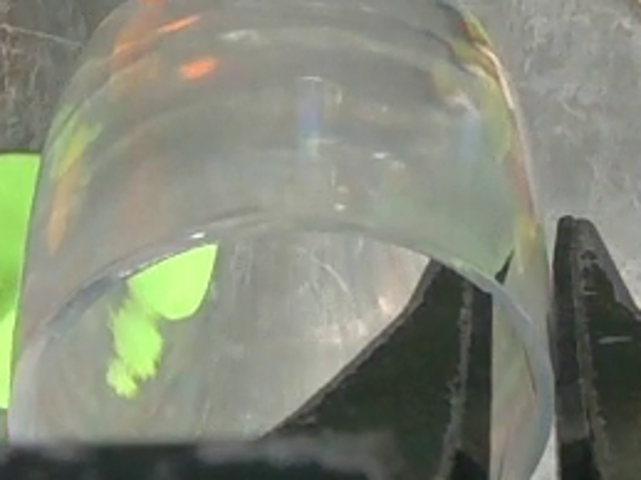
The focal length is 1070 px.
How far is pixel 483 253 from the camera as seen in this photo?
12.2 centimetres

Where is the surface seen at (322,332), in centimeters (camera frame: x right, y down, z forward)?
(0.1, 1.3, 15.4)

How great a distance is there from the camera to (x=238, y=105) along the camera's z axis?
0.13 m

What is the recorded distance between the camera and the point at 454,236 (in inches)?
4.84

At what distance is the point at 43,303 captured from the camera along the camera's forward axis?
0.13 metres

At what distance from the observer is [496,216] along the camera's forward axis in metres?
0.13

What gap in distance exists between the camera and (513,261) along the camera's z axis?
12.3cm

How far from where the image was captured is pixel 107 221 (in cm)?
12.8

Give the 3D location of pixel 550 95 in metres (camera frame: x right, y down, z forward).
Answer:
(0.063, -0.039, 0.288)

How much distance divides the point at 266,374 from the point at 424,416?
74 millimetres

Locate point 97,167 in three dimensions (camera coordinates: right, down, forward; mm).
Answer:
(-25, -9, 135)

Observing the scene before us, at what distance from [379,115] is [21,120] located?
7.90 inches

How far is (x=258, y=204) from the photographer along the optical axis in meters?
0.12

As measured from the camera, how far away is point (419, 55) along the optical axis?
140mm
